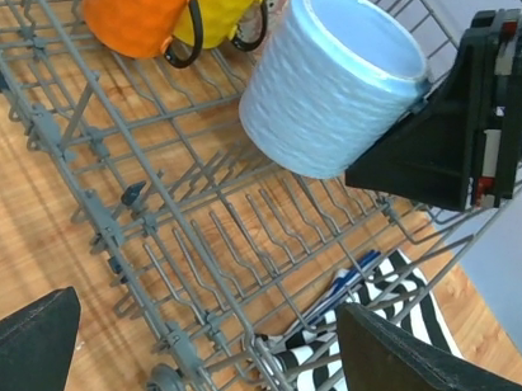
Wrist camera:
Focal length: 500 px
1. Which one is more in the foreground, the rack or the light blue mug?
light blue mug
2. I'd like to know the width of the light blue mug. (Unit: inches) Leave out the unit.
3.5
